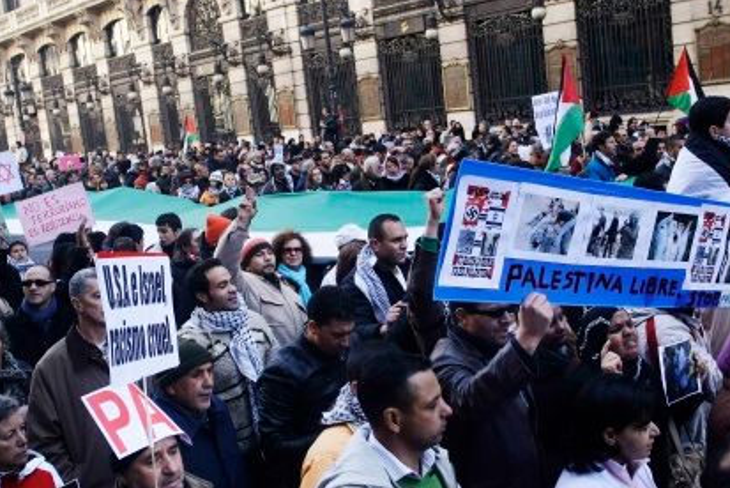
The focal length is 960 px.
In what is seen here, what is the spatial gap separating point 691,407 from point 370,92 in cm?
1958

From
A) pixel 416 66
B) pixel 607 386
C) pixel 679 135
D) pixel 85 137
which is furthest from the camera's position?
pixel 85 137

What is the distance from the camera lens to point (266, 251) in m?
5.93

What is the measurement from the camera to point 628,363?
13.1 ft

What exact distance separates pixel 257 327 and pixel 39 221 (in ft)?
13.6

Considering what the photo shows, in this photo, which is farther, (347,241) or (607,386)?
(347,241)

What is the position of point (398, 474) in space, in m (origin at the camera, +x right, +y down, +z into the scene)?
(0.10, 0.69, 2.86)

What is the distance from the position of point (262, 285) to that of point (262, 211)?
410 cm

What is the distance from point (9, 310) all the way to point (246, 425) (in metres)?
3.71

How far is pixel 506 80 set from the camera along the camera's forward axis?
65.3ft

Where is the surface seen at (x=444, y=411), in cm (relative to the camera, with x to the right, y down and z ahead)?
(24, 51, 293)

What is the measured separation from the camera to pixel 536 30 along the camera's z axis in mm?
19130

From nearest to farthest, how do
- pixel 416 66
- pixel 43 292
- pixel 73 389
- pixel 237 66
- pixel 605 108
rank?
pixel 73 389, pixel 43 292, pixel 605 108, pixel 416 66, pixel 237 66

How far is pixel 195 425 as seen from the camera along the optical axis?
3769mm

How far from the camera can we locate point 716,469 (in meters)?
2.34

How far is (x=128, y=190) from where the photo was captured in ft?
43.7

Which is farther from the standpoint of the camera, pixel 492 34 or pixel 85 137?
pixel 85 137

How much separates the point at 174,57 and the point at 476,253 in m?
28.1

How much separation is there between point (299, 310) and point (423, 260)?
167cm

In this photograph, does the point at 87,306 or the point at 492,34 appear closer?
the point at 87,306

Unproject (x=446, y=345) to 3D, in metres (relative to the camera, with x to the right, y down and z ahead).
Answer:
(0.31, 0.39, 3.73)

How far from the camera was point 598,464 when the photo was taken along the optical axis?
3020 mm

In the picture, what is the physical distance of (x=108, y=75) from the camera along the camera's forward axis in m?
34.2
